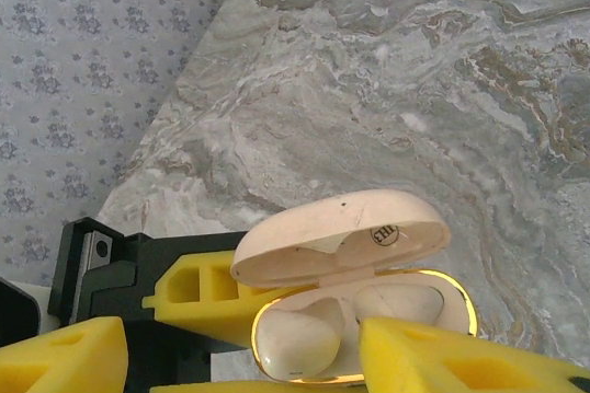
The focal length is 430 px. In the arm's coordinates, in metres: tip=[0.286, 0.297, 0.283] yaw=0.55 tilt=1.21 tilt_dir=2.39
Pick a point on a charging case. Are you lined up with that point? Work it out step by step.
Charging case: at (335, 244)
Spot straight below the gripper: (279, 349)
Error right in the picture ~ 0.022 m
Error up in the picture ~ 0.017 m
Picture right, in the arm's axes = (cos(yaw), sin(yaw)) = (cos(0.55), sin(0.55)) = (0.853, 0.523)
Picture up, in the arm's axes = (-sin(yaw), cos(yaw)) = (-0.523, 0.853)
Move = error right * picture right + error up * picture up = 0.022 * (0.853, 0.523) + 0.017 * (-0.523, 0.853) = (0.010, 0.026) m
New position = tip + move = (0.286, 0.297) + (0.010, 0.026) = (0.296, 0.323) m
Length of the move = sqrt(0.010**2 + 0.026**2) = 0.028 m
Lined up (within 0.02 m)? 0.028 >= 0.02, so no
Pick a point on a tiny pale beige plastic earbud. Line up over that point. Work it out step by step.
Tiny pale beige plastic earbud: at (298, 342)
Spot straight below the gripper: (279, 349)
Error right in the picture ~ 0.006 m
Error up in the picture ~ 0.001 m
Picture right, in the arm's axes = (cos(yaw), sin(yaw)) = (cos(0.55), sin(0.55)) = (0.853, 0.523)
Picture up, in the arm's axes = (-sin(yaw), cos(yaw)) = (-0.523, 0.853)
Move = error right * picture right + error up * picture up = 0.006 * (0.853, 0.523) + 0.001 * (-0.523, 0.853) = (0.005, 0.004) m
New position = tip + move = (0.286, 0.297) + (0.005, 0.004) = (0.291, 0.301) m
Length of the move = sqrt(0.005**2 + 0.004**2) = 0.006 m
Lined up before moving (within 0.02 m)? 0.006 < 0.02, so yes
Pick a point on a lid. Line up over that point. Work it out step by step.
Lid: at (356, 232)
Spot straight below the gripper: (279, 349)
Error right in the picture ~ 0.026 m
Error up in the picture ~ 0.020 m
Picture right, in the arm's axes = (cos(yaw), sin(yaw)) = (cos(0.55), sin(0.55)) = (0.853, 0.523)
Picture up, in the arm's axes = (-sin(yaw), cos(yaw)) = (-0.523, 0.853)
Move = error right * picture right + error up * picture up = 0.026 * (0.853, 0.523) + 0.020 * (-0.523, 0.853) = (0.012, 0.031) m
New position = tip + move = (0.286, 0.297) + (0.012, 0.031) = (0.298, 0.328) m
Length of the move = sqrt(0.012**2 + 0.031**2) = 0.033 m
Lined up before moving (within 0.02 m)? 0.033 >= 0.02, so no
